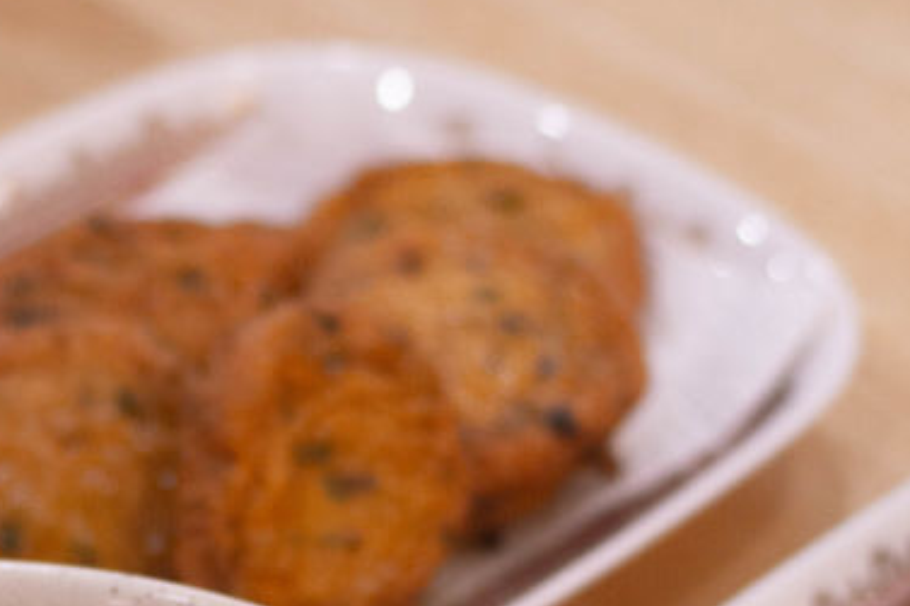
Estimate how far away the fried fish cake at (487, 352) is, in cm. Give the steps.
Opposite edges: (347, 242), (531, 515)
Real span ≈ 6.2 cm
Span in the image = sqrt((531 - 347)^2 + (515 - 242)^2) = 329 px
Focal length ≈ 4470 px
Depth = focal length * real span / span in the image = 4470 * 6.2 / 329 = 84.2 cm
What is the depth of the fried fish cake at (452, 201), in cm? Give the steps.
Opposite edges: (305, 220), (648, 273)
Real span ≈ 7.0 cm
Span in the image = sqrt((648 - 305)^2 + (273 - 220)^2) = 347 px
Depth = focal length * real span / span in the image = 4470 * 7.0 / 347 = 90.2 cm
